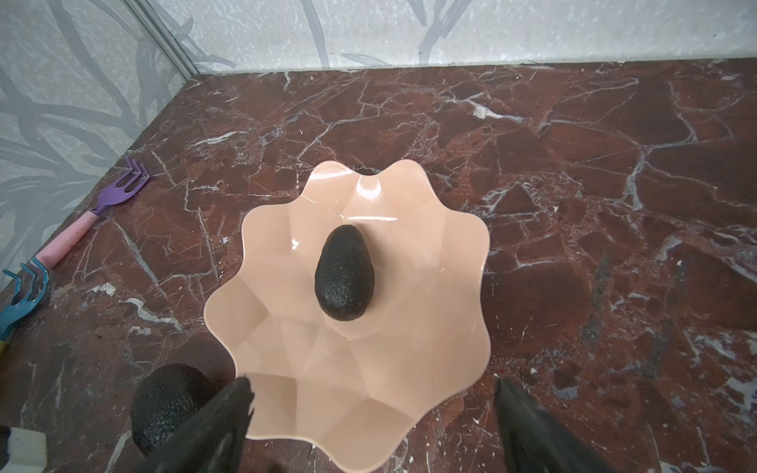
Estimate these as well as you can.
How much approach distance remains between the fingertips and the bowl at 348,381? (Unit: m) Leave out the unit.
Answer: 0.093
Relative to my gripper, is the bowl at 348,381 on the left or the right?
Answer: left
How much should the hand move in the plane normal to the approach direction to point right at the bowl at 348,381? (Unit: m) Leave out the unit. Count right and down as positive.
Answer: [-0.016, 0.122]
